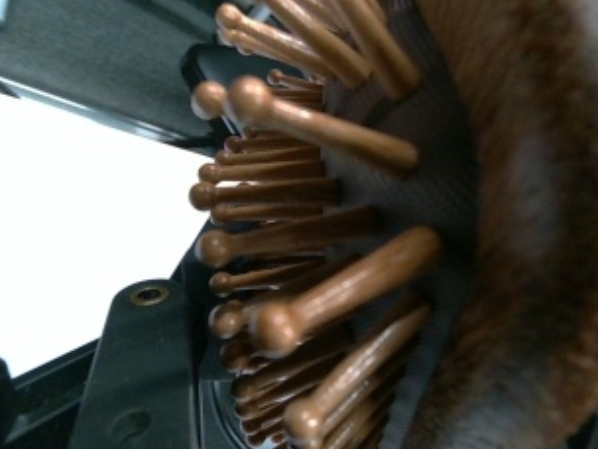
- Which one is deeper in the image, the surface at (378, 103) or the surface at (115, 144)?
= surface at (115, 144)
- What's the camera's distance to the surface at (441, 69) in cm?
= 6
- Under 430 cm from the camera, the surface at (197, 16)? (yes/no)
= Yes
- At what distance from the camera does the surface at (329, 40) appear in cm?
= 8
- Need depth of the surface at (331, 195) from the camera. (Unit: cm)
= 8
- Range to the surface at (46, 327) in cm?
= 26
